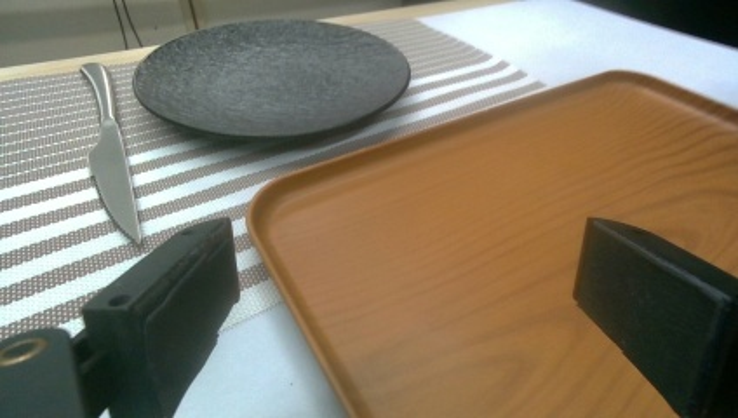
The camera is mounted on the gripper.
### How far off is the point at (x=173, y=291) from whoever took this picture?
In camera coordinates, the point at (x=173, y=291) has a depth of 66 mm.

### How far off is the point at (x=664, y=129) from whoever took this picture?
In camera coordinates, the point at (x=664, y=129) has a depth of 296 mm.

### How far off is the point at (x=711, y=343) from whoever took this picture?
In camera coordinates, the point at (x=711, y=343) has a depth of 61 mm.

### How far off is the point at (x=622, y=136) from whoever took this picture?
In camera coordinates, the point at (x=622, y=136) has a depth of 284 mm.

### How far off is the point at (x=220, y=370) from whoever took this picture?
In camera coordinates, the point at (x=220, y=370) has a depth of 148 mm.

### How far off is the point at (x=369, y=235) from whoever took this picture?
In camera coordinates, the point at (x=369, y=235) has a depth of 198 mm.

